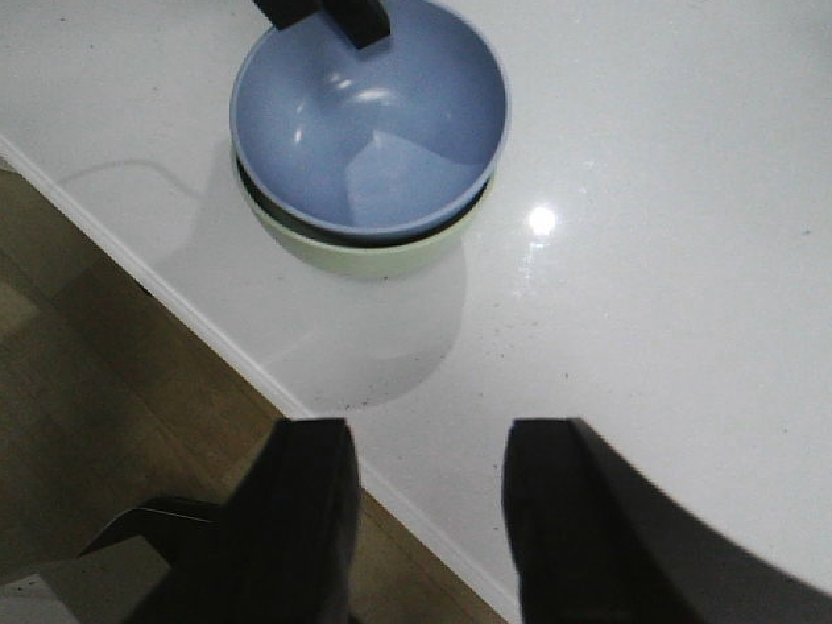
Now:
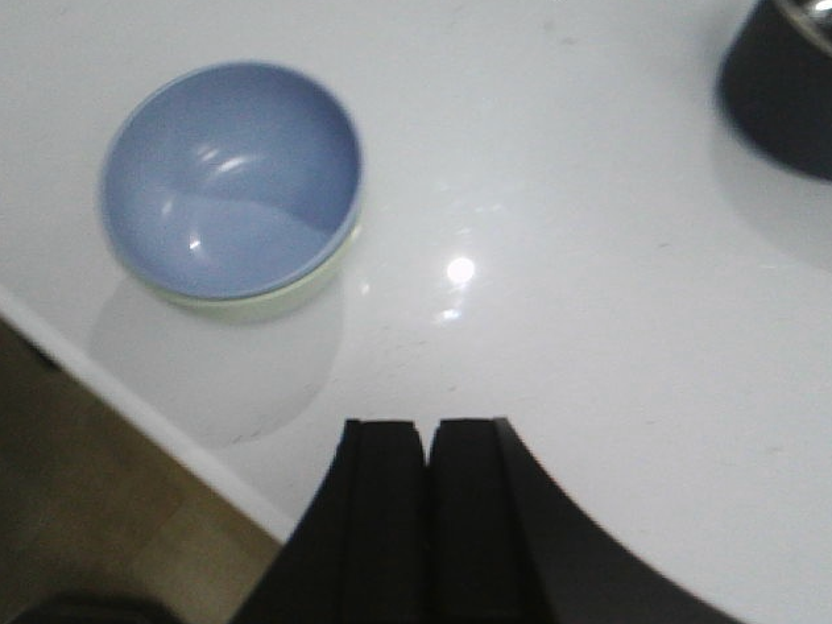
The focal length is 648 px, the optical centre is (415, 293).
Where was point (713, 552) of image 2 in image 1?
out of view
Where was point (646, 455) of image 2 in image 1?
[770, 466]
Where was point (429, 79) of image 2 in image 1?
[560, 34]
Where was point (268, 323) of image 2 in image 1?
[381, 291]
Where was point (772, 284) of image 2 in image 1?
out of view
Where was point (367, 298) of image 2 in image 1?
[481, 273]
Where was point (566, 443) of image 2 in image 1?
[683, 445]
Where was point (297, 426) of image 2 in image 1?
[405, 399]
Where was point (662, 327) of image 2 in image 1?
[801, 329]
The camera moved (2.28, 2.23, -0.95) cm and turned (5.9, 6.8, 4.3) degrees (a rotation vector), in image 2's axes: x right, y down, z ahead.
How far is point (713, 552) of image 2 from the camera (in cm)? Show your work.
Match in image 1: out of view, so can't triangulate
Estimated depth ≈ 32.3 cm
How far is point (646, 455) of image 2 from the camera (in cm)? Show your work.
Match in image 1: (770, 466)
Lens distortion: small
Corrected for the turn = (770, 466) rotated by (-5.9, -6.8, -4.3) degrees = (698, 504)
Shift in x = 698 - 646 = 52 px
Pixels from centre = 698 - 415 = 283 px
Depth = (focal length * move right - pixels from centre * move ahead) / shift = (648 * 2.28 - 283 * (-0.95)) / 52 = (1477.44 - (-268.85)) / 52 = 1746.29 / 52 = 33.6 cm
